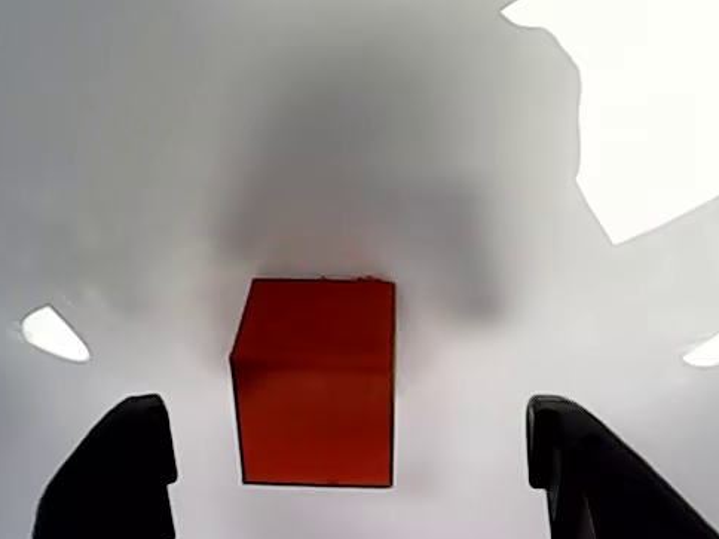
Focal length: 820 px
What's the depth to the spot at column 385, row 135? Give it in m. That's 0.120 m.
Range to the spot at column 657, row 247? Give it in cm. The spot at column 657, row 247 sits about 12.9 cm away.
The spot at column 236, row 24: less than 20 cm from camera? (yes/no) yes
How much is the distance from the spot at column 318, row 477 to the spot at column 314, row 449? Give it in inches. approx 0.2 in
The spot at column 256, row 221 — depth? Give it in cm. 12.5 cm, roughly.
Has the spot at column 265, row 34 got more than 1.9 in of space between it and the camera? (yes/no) yes
